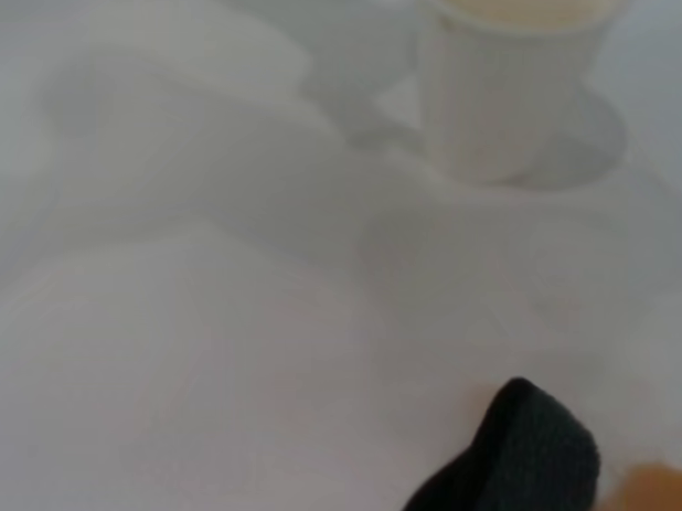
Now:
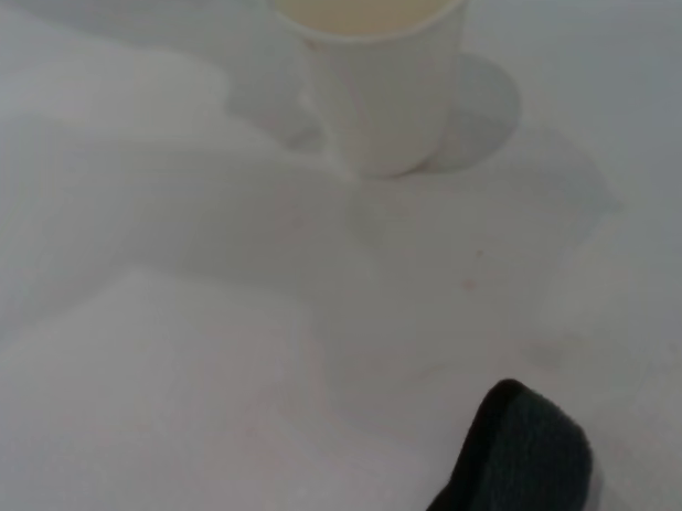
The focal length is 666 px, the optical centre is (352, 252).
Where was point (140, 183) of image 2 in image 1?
[229, 144]
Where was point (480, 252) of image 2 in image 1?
[564, 287]
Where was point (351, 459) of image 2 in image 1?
[395, 464]
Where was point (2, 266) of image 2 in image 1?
[76, 192]
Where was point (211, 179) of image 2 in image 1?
[300, 155]
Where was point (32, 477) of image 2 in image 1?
[62, 405]
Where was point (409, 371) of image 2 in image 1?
[471, 389]
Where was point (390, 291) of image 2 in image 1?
[463, 305]
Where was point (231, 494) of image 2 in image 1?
[263, 471]
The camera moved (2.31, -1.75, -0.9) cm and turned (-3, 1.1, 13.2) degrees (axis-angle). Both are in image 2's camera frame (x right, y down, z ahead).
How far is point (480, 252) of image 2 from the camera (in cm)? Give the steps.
Same point in image 1: (564, 287)
Lens distortion: small
Corrected for the turn = (564, 287) rotated by (3, -1.1, -13.2) degrees = (549, 205)
Parallax in x = 549 - 480 = 69 px
Pixels from centre = 549 - 352 = 197 px
Depth = (focal length * move right - pixels from centre * move ahead) / parallax = (666 * 2.31 - 197 * (-0.9)) / 69 = (1538.46 - (-177.3)) / 69 = 1715.76 / 69 = 24.9 cm
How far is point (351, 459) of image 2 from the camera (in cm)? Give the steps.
Same point in image 1: (395, 464)
Lens distortion: small
Corrected for the turn = (395, 464) rotated by (3, -1.1, -13.2) degrees = (424, 413)
Parallax in x = 424 - 351 = 73 px
Pixels from centre = 424 - 352 = 72 px
Depth = (focal length * move right - pixels from centre * move ahead) / parallax = (666 * 2.31 - 72 * (-0.9)) / 73 = (1538.46 - (-64.8)) / 73 = 1603.26 / 73 = 22.0 cm
